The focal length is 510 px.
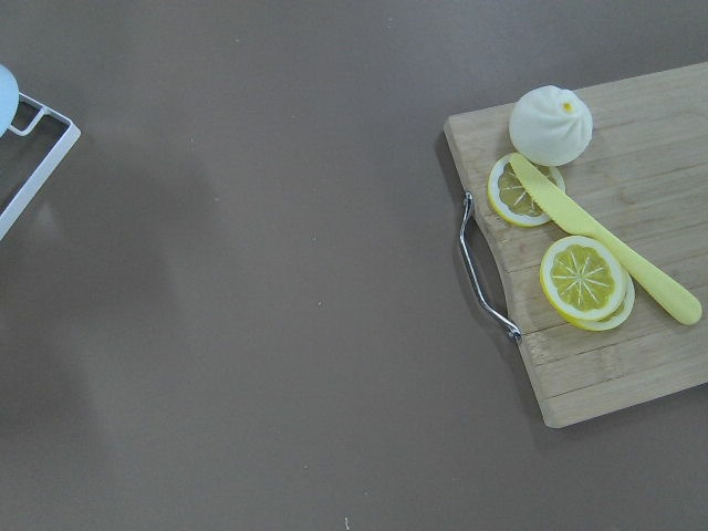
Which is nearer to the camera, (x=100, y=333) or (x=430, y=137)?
(x=100, y=333)

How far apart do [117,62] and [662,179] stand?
43.1 cm

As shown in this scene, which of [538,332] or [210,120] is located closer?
[538,332]

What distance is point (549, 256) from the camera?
0.353 m

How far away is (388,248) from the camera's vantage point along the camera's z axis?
379mm

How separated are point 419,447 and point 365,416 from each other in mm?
42

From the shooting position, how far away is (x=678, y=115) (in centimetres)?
40.8

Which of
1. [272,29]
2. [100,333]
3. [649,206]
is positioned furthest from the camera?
[272,29]

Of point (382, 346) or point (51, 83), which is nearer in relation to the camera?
point (382, 346)

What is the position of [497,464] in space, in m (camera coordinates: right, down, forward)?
(0.096, 0.131, 0.346)

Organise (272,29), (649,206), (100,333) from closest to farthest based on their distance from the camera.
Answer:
(100,333), (649,206), (272,29)

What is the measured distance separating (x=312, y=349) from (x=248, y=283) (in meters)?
0.065

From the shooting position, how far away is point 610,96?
1.339 ft

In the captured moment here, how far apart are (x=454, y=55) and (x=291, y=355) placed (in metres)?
0.276

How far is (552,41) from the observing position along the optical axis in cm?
43.5

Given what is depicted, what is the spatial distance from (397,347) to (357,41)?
0.825ft

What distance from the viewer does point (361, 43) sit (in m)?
0.422

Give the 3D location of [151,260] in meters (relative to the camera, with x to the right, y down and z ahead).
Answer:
(-0.145, -0.006, 0.366)

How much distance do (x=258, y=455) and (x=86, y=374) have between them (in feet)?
0.417

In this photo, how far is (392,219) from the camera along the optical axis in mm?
385

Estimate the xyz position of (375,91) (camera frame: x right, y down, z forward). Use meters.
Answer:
(0.017, -0.142, 0.412)

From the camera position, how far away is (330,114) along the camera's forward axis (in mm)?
404

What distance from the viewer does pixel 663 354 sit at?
0.358 metres
